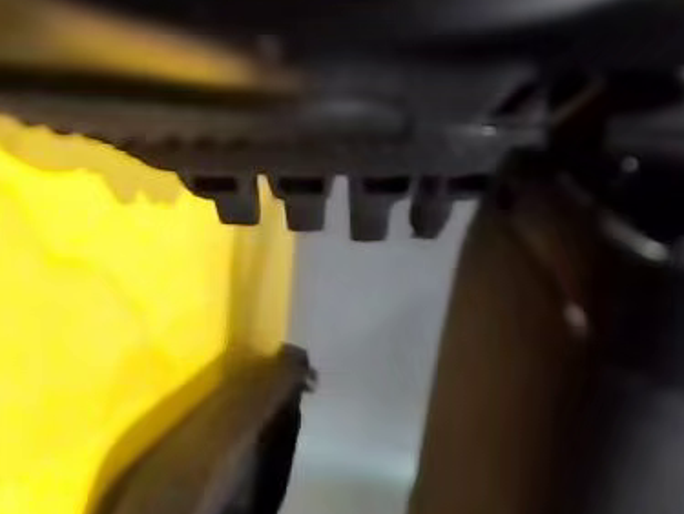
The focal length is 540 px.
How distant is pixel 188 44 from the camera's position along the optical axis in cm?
4.8

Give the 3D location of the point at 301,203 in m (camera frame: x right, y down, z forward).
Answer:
(-0.009, -0.012, 0.122)

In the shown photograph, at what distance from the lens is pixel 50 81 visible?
0.178ft

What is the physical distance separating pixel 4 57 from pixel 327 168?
41mm

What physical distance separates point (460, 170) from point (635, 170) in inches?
0.99

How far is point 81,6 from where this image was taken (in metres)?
0.046

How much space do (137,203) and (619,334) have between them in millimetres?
208

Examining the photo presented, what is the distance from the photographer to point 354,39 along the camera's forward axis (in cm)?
4.6

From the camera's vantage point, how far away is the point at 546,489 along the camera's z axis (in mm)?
47

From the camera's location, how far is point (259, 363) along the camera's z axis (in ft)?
1.324

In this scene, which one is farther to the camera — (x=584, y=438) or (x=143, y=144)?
(x=143, y=144)

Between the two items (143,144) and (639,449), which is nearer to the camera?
(639,449)

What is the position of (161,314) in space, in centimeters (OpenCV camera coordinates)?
(-8.3, 2.7, 25.2)

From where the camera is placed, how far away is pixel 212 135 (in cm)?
6.6

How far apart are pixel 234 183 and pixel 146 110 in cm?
4.4

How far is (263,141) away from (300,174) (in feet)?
0.068

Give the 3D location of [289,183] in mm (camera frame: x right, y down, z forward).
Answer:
(-10, -15, 110)

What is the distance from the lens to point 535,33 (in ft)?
0.146

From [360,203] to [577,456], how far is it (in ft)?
0.285

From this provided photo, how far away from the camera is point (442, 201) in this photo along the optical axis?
4.41 inches

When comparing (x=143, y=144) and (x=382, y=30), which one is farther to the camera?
(x=143, y=144)
